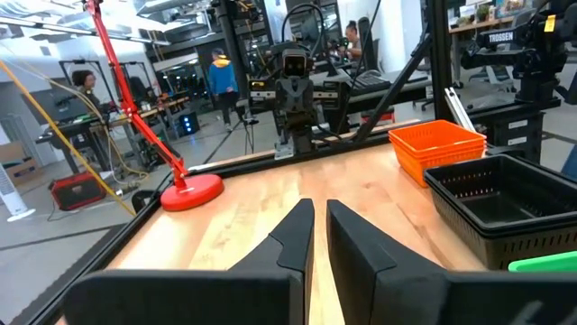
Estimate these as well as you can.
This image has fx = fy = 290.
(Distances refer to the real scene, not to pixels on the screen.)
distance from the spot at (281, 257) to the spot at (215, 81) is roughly 177 inches
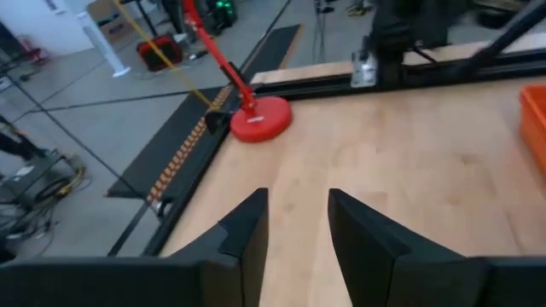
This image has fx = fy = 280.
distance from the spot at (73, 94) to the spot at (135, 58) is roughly 40 inches
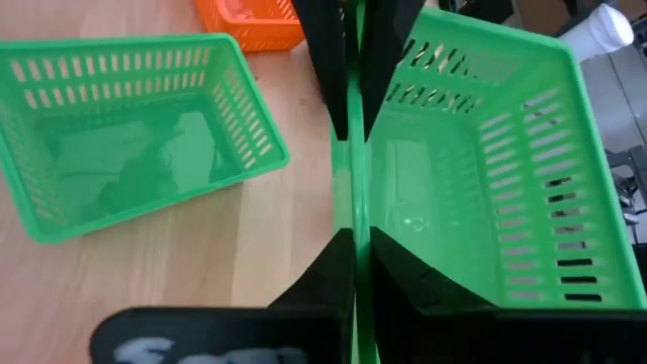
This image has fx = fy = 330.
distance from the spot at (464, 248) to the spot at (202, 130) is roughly 8 inches
